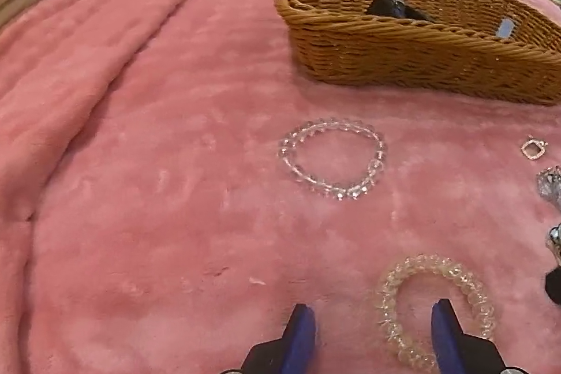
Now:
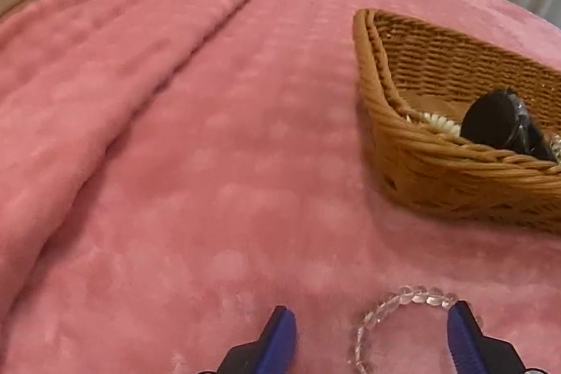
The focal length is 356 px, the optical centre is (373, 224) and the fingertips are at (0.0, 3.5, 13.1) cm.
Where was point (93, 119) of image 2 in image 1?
[94, 67]
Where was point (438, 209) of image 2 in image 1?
[346, 76]
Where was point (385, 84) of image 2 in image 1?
out of view
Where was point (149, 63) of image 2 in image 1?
[129, 33]
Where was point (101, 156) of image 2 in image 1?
[107, 87]
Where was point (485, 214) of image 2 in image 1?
[387, 79]
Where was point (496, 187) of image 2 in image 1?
[379, 43]
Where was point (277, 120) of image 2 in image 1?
[228, 51]
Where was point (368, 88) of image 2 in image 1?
[278, 3]
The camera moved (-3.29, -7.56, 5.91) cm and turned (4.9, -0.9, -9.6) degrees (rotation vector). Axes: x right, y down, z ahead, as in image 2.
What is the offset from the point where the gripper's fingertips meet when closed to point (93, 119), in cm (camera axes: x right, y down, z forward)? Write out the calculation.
Match in image 1: (94, 67)
Lens distortion: too large to triangulate
Depth ≈ 14.0 cm
Right of the camera ≈ -15.0 cm
Down from the camera ≈ -5.6 cm
From the fingertips = (right, down, depth) − fingertips = (-15.0, -5.6, 14.0) − (0.0, 3.5, 13.1) = (-15.0, -9.1, 0.9) cm
Between the fingers? no
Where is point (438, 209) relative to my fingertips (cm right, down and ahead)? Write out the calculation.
Match in image 1: (346, 76)
Lens distortion: too large to triangulate
Depth ≈ 17.9 cm
Right of the camera = (x − centre x) × depth / focal length = (438 − 373) × 17.9 / 356 = 3.3 cm
Down from the camera = (y − centre y) × depth / focal length = (209 − 224) × 17.9 / 356 = -0.8 cm
From the fingertips = (right, down, depth) − fingertips = (3.3, -0.8, 17.9) − (0.0, 3.5, 13.1) = (3.3, -4.3, 4.8) cm
Between the fingers? no
